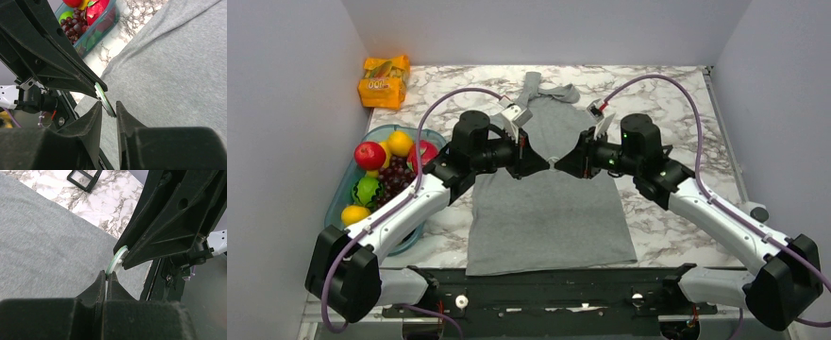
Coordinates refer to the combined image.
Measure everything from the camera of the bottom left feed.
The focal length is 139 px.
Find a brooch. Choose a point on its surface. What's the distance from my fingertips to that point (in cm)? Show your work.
Where the fingertips would meet: pixel (108, 274), depth ≈ 14.9 cm
Brooch: pixel (117, 259), depth ≈ 13.5 cm
Forward = object depth - fingertip depth = 13.5 - 14.9 = -1.4 cm
Right of the fingertips ≈ 0.9 cm
Down from the fingertips ≈ -1.6 cm
Total distance = √(forward² + right² + down²) = √((-1.4)² + 0.9² + (-1.6)²) = 2.3 cm
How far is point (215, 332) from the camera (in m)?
0.519
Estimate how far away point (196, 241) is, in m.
0.417
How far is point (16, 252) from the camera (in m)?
0.296
